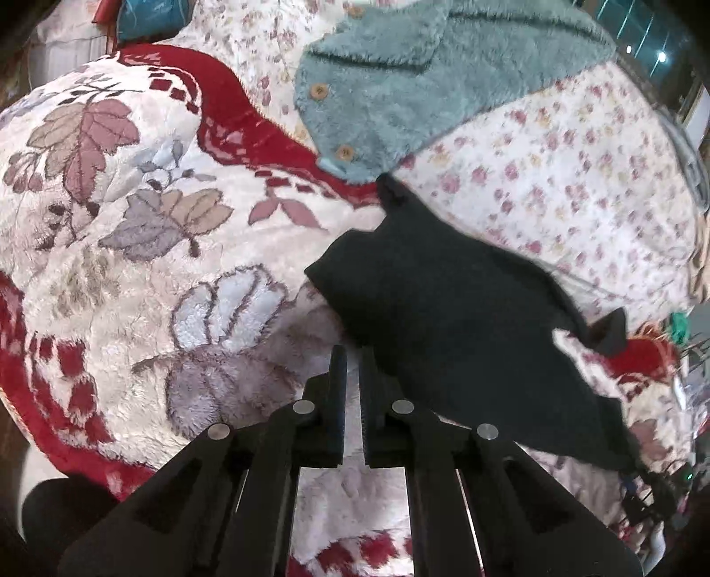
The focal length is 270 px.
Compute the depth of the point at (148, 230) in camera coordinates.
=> 19.0 cm from the camera.
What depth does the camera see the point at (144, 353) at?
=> About 13.2 cm from the camera.
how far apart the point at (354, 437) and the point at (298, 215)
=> Looks like 20.5 cm.
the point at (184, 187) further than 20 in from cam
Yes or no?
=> No.
